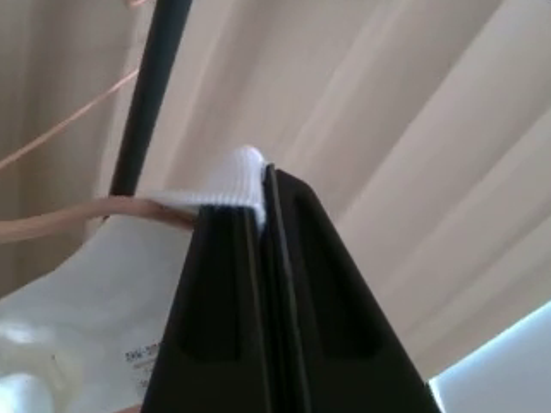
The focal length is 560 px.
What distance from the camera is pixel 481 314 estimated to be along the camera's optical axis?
1.143 meters

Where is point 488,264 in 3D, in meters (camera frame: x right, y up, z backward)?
(0.363, -0.101, -0.987)

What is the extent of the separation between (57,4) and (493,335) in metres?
1.089

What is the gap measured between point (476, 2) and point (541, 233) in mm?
479

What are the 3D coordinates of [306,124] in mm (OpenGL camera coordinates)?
(36, 101, -690)

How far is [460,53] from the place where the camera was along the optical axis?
624 mm

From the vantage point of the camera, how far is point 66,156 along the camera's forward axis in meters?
0.689

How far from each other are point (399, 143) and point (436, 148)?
5.2cm

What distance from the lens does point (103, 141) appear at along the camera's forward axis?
2.210 feet

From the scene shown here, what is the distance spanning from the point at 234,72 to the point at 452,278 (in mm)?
603

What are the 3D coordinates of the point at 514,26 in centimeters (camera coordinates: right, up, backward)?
(24.8, 18.9, -60.4)

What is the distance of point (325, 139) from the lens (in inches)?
28.08

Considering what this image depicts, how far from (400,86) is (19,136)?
46.4 centimetres

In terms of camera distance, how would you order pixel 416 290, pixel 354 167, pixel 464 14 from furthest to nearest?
1. pixel 416 290
2. pixel 354 167
3. pixel 464 14

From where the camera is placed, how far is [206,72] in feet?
2.032

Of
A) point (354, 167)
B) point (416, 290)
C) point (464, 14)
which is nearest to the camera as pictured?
point (464, 14)

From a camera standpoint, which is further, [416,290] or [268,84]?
[416,290]

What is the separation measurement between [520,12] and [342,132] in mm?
230

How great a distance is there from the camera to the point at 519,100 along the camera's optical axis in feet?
2.254

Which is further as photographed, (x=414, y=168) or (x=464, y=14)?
(x=414, y=168)

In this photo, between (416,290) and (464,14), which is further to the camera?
(416,290)

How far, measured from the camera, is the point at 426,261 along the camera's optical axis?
962 mm

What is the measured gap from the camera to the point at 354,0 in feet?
1.849
